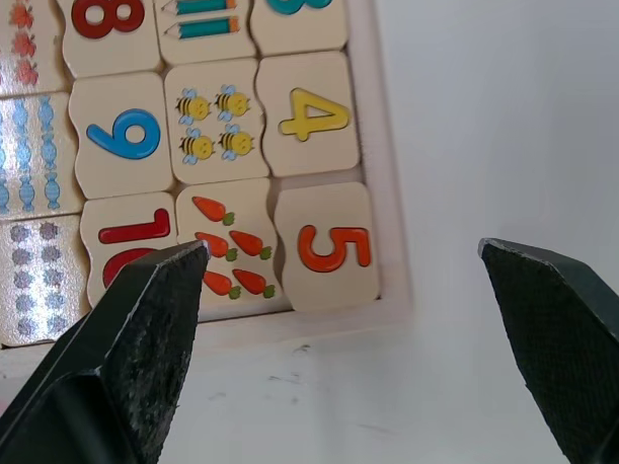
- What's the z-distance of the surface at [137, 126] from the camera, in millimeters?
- 116 mm
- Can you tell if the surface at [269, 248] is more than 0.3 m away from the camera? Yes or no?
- no
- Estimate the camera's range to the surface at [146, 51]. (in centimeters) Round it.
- 12 cm
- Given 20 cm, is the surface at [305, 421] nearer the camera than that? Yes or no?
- yes
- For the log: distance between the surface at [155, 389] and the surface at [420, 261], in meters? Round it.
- 0.08 m
